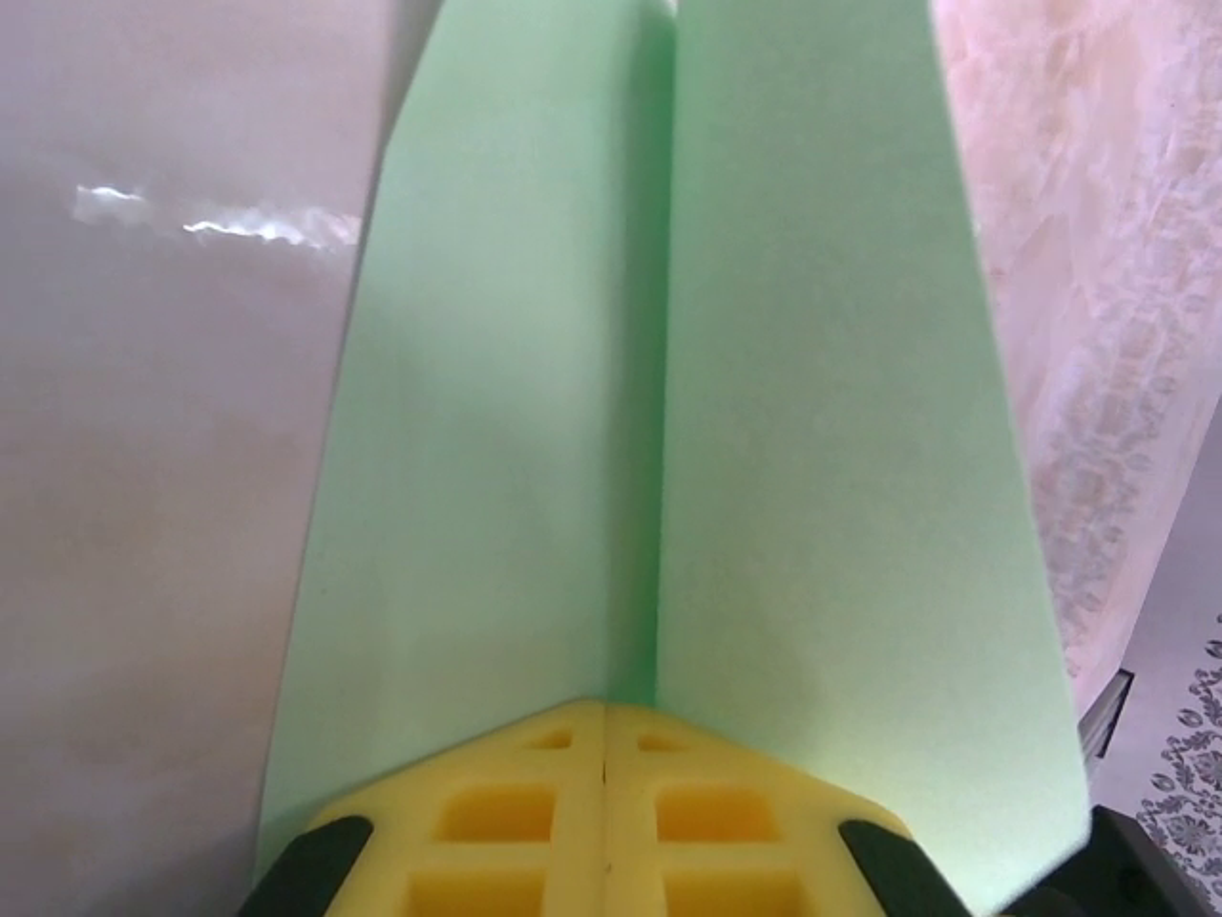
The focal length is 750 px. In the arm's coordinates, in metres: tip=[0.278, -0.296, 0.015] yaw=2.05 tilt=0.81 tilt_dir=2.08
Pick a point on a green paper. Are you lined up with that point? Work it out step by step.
Green paper: pixel (854, 619)
Where the gripper would land if lowered straight down: (595, 732)
Offset right in the picture: about 0.012 m
Offset up in the picture: about 0.024 m
Picture right, in the arm's axes = (cos(yaw), sin(yaw)) = (cos(2.05), sin(2.05)) = (-0.461, 0.887)
Picture up, in the arm's axes = (-sin(yaw), cos(yaw)) = (-0.887, -0.461)
Move = offset right * picture right + offset up * picture up = 0.012 * (-0.461, 0.887) + 0.024 * (-0.887, -0.461) = (-0.027, 0.000) m
Target = tip + move = (0.278, -0.296) + (-0.027, 0.000) = (0.251, -0.296) m
Distance to move = sqrt((-0.027)^2 + 0.000^2) = 0.027 m
Lined up (within 0.02 m)? 0.027 >= 0.02, so no
